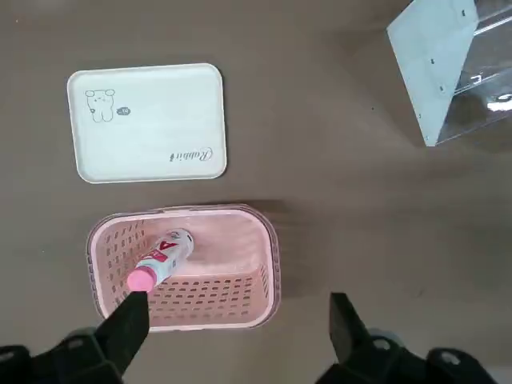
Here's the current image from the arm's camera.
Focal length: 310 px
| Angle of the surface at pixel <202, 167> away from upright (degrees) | 89 |
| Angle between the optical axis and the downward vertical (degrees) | 8 |
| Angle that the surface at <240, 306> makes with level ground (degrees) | 85 |
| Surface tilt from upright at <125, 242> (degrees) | 5 |
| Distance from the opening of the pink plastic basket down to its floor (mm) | 170 |
